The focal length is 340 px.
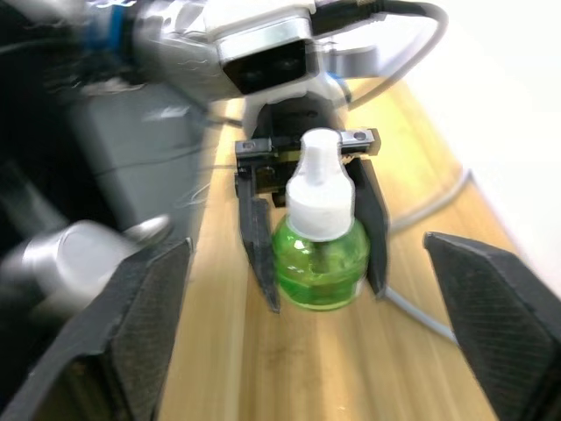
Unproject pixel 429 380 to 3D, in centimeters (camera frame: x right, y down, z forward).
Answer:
(10.1, 11.5, 23.1)

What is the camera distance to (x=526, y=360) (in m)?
0.06

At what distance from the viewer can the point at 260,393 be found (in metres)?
0.23

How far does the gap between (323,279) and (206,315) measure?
0.562 ft

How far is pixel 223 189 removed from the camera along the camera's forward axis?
1.283ft

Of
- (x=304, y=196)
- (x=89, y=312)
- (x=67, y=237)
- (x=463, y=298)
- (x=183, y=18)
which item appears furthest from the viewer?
(x=67, y=237)

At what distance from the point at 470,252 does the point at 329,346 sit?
200 mm

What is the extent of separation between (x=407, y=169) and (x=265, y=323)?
0.771ft

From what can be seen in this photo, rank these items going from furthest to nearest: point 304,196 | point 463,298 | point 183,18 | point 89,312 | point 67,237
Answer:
point 67,237 → point 183,18 → point 304,196 → point 463,298 → point 89,312

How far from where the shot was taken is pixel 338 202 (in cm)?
12.5

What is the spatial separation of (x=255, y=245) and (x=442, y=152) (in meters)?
0.33

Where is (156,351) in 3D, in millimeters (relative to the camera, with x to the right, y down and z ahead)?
(-27, 30, 73)

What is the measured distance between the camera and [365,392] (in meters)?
0.23

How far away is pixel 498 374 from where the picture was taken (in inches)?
2.82

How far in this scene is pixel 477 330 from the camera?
7.9 cm

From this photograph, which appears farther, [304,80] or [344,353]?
[344,353]

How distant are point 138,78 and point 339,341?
10.66 inches

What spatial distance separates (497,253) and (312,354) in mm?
204

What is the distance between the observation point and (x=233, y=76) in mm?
155

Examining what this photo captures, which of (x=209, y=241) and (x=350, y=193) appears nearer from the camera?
(x=350, y=193)

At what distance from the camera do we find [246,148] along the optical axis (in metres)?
0.18

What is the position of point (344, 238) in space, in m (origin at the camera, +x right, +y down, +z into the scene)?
(0.025, 0.011, 0.138)

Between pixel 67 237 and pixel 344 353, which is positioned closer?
pixel 344 353
